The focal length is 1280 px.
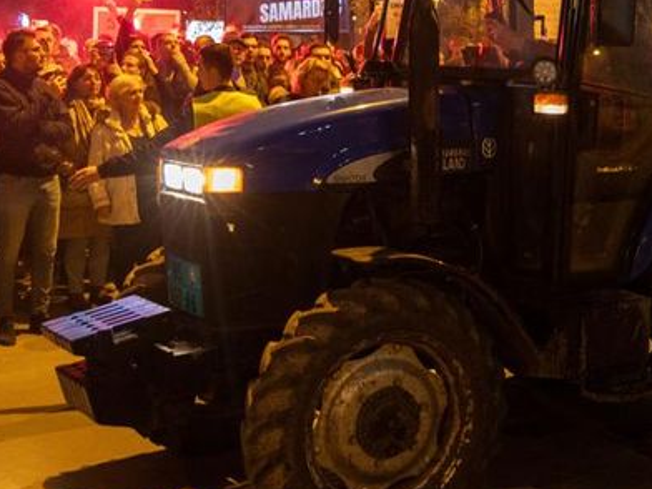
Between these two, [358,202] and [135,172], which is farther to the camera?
[135,172]

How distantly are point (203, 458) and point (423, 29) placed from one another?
273 centimetres

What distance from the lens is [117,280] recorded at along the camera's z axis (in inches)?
429

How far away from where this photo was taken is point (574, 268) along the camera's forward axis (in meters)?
5.95

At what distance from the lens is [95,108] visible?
11.2m

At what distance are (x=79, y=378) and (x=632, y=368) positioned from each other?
99.3 inches

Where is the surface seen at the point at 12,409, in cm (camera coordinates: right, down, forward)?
(-185, 98, 794)

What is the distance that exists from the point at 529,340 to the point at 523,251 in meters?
0.46

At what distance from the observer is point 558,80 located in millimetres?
5623

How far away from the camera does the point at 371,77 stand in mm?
6498

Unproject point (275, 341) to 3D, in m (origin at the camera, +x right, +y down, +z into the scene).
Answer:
(-0.20, 0.39, 5.30)

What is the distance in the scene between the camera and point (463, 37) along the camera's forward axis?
19.7 ft

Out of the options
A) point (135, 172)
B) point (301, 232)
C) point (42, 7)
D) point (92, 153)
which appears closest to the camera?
point (301, 232)

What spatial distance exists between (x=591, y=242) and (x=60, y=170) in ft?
17.2

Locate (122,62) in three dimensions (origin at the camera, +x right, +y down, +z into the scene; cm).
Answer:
(-192, -173, 1238)

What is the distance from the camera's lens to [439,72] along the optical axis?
5.91 metres

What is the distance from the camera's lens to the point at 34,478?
21.7 ft

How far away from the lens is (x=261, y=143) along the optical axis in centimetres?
544

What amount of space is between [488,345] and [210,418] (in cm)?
130

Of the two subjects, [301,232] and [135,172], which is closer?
[301,232]

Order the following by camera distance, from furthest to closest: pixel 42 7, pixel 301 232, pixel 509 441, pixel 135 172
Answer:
pixel 42 7, pixel 135 172, pixel 509 441, pixel 301 232

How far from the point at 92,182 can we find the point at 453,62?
13.2 feet

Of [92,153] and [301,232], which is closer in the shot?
[301,232]
